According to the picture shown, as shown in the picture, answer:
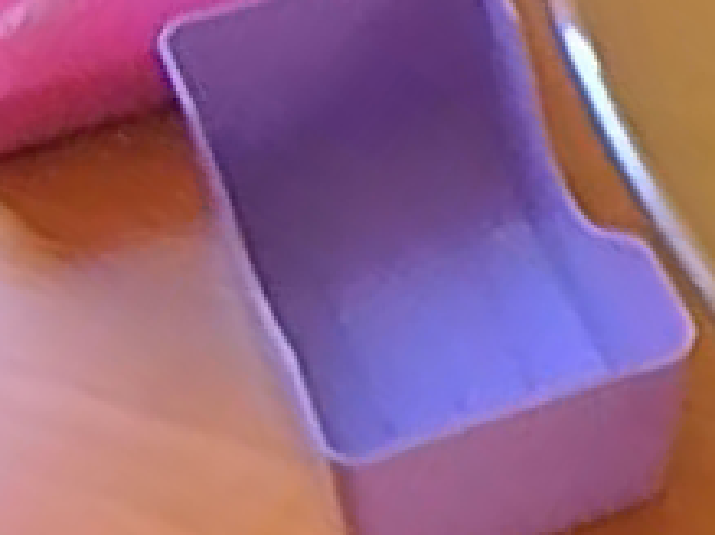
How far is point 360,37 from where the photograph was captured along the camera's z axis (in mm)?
518

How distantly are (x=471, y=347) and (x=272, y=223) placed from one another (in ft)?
0.199

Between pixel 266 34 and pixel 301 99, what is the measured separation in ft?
0.065

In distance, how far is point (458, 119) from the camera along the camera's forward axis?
522 mm

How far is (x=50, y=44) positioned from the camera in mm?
551

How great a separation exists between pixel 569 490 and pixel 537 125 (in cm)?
10.1

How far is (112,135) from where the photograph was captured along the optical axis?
22.27 inches

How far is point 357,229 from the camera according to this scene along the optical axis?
20.68 inches

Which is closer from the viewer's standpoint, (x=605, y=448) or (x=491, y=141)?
(x=605, y=448)

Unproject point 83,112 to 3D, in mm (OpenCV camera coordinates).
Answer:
(-75, -43, 562)

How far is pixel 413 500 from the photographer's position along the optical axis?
453 millimetres

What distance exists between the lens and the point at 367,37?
0.519 meters

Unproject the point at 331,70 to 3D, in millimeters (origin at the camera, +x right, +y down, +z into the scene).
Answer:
(-7, -51, 521)

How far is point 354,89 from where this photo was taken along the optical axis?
0.523 m

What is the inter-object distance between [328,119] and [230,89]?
0.027 m

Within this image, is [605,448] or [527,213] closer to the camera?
[605,448]

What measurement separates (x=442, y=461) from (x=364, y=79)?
0.120 meters

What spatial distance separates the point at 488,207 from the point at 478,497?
0.295 feet

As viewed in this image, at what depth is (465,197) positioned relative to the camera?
52.3cm

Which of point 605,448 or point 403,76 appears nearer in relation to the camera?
point 605,448

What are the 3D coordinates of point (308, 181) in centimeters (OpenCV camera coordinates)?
(-1.3, -2.2, 52.5)
